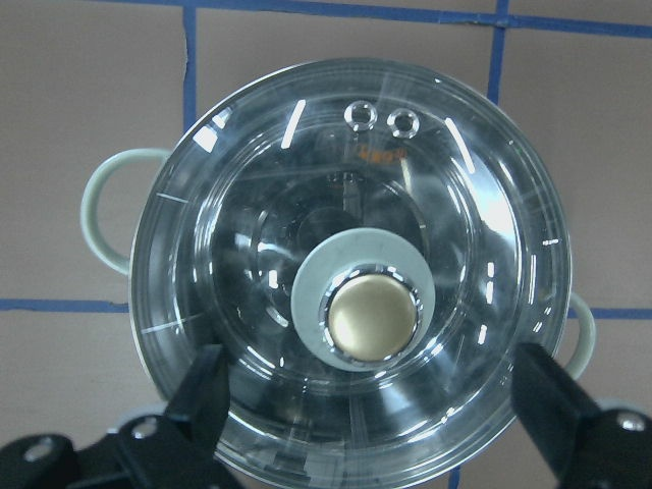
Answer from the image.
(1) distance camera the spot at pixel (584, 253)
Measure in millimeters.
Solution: ~405mm
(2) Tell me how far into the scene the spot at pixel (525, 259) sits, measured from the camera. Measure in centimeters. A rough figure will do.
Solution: ~26cm
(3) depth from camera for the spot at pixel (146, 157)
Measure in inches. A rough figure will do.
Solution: ~10in
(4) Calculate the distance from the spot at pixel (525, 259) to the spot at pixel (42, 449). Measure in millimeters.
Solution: ~239mm
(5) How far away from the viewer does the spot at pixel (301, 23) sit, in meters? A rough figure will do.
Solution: ~0.36m
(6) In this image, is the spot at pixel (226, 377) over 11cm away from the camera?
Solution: Yes
